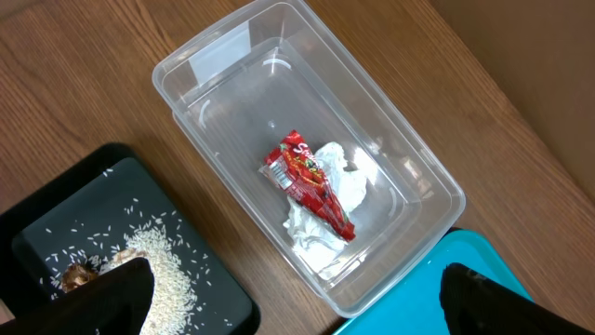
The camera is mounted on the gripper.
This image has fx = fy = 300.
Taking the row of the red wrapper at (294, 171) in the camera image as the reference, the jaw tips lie below it.
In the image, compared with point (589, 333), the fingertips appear higher.
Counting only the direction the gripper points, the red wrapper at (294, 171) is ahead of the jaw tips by 23 cm.
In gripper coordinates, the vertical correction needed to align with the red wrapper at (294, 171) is 8 cm down.
